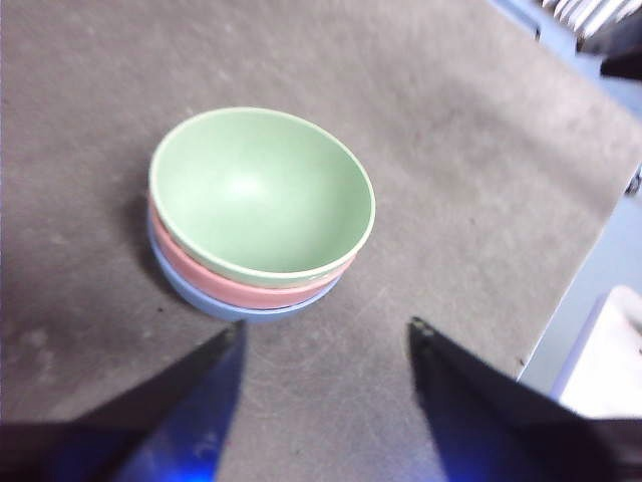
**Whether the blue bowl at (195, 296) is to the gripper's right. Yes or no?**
No

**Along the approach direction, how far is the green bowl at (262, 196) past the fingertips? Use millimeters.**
275 millimeters from the fingertips.

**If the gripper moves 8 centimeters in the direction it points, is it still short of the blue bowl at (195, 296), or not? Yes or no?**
Yes

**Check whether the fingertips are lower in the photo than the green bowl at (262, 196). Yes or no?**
Yes.

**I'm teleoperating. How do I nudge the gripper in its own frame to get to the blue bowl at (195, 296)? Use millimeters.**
Using the gripper's own axes, the move from the fingertips to the blue bowl at (195, 296) is 86 millimeters to the left, 64 millimeters down and 147 millimeters forward.

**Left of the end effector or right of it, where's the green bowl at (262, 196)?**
It's left for the green bowl at (262, 196).

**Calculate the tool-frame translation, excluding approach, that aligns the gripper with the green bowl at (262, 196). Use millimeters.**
It's 59 millimeters to the left and 31 millimeters down.

